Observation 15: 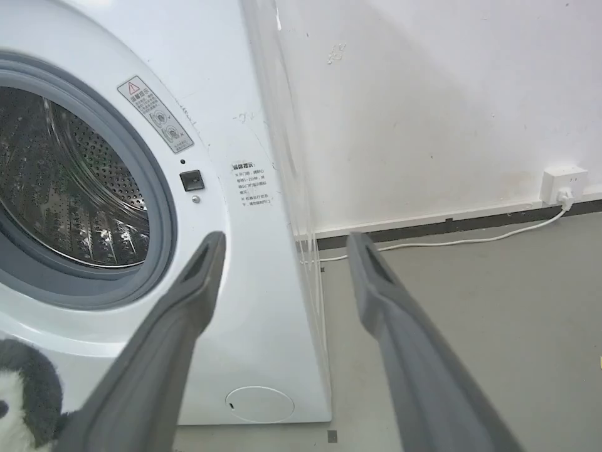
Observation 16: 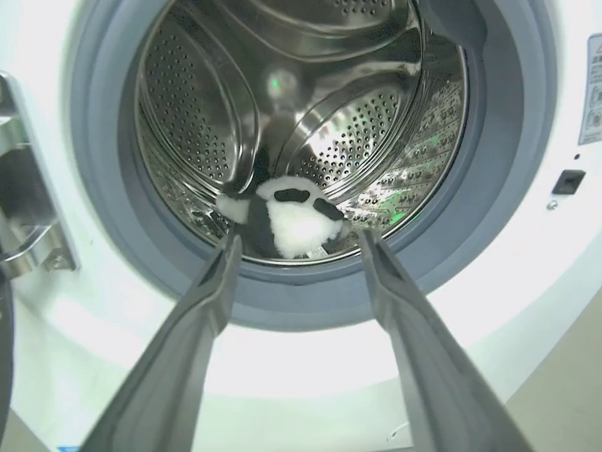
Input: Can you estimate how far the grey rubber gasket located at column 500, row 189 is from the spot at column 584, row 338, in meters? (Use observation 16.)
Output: About 0.769 metres, straight-line.
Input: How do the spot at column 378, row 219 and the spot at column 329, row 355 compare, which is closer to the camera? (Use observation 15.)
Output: Going with the spot at column 329, row 355.
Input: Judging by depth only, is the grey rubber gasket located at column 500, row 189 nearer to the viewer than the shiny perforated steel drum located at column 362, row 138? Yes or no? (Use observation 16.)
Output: yes
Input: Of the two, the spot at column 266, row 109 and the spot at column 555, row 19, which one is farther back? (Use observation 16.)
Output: The more distant is the spot at column 266, row 109.
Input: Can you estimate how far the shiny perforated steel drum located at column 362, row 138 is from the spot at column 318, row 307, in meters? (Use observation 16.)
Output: It's about 0.417 metres.
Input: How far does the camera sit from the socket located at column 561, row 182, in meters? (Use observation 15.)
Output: Roughly 0.909 metres from the viewpoint.
